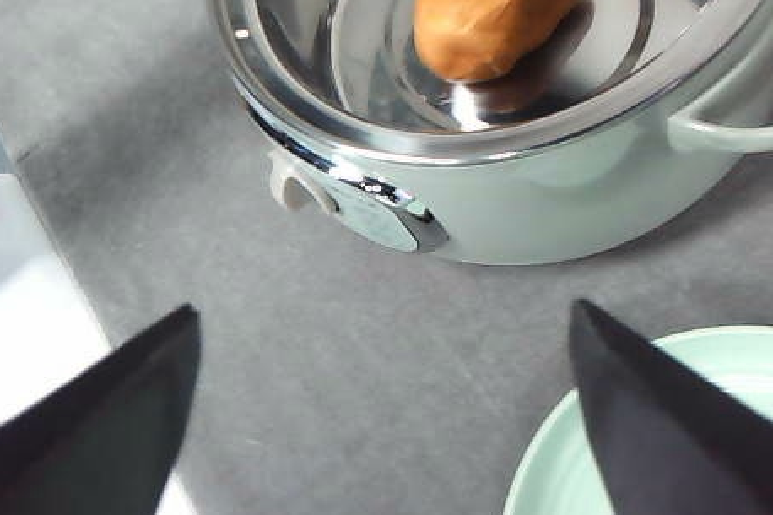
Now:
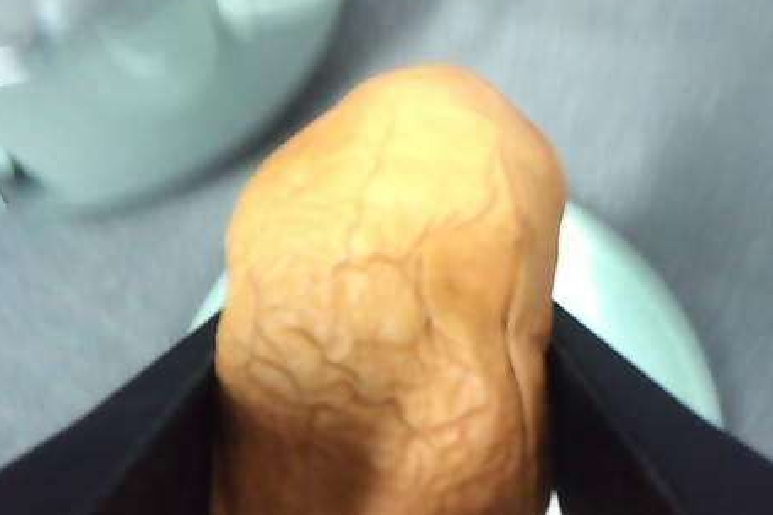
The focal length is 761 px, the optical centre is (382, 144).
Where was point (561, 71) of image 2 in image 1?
out of view
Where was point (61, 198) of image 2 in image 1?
[457, 252]
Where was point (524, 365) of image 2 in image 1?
moved
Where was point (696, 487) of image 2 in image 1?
on the gripper
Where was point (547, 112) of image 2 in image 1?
out of view
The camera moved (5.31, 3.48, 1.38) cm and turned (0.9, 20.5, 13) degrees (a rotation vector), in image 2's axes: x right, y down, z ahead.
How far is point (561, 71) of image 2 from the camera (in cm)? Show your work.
Match in image 1: out of view, so can't triangulate
Depth by eye ≈ 35.7 cm
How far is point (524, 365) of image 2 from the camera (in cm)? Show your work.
Match in image 1: it moved, so can't triangulate
Depth by eye ≈ 9.7 cm
